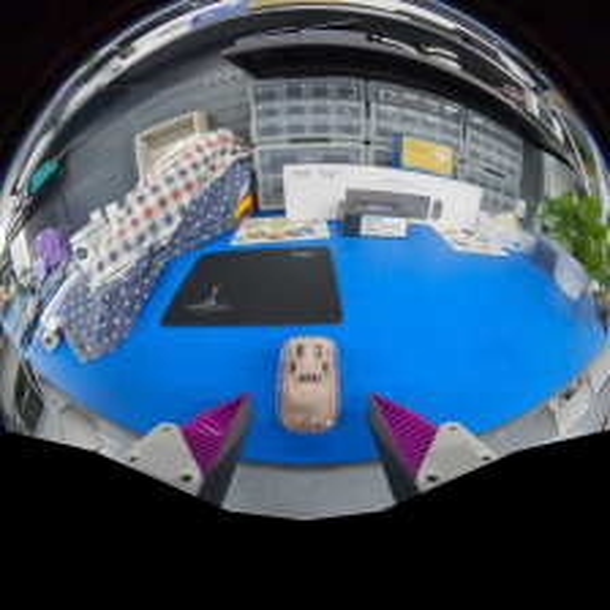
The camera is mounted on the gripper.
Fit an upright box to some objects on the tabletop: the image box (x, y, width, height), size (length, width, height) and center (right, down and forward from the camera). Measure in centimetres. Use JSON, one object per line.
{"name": "beige computer mouse", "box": [278, 335, 62, 98], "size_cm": [9.7, 5.5, 2.0], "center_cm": [0.4, 7.6, 22.2]}

